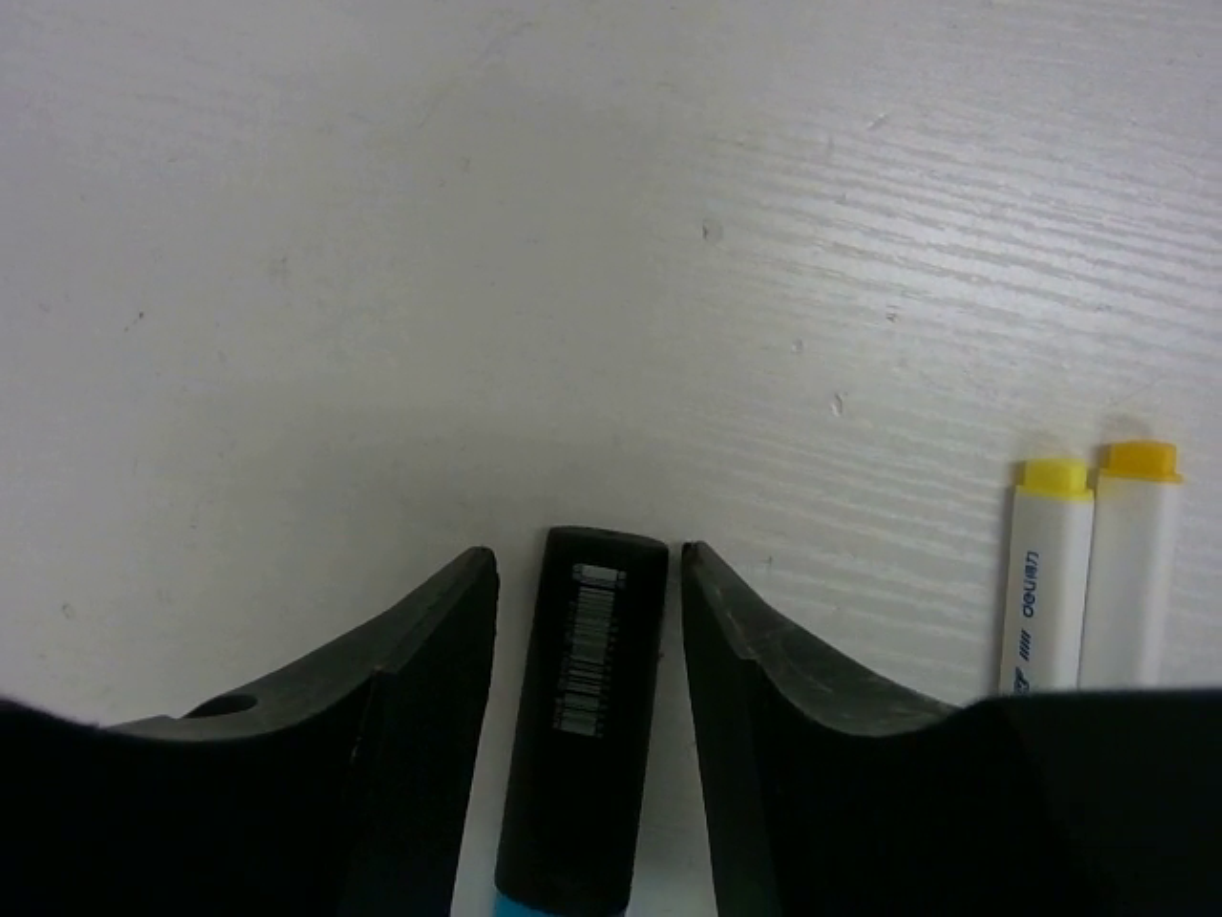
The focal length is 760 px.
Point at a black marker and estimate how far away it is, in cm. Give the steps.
Position in the image: (566, 851)
Endpoints: (519, 719), (647, 735)
Span in pixels = sqrt((647 - 519)**2 + (735 - 719)**2) = 129 px
Real span ~ 2.4 cm
Depth = focal length * real span / span in pixels = 760 * 2.4 / 129 = 14.1 cm
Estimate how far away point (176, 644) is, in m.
0.17
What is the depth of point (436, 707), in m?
0.09
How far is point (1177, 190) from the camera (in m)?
0.14
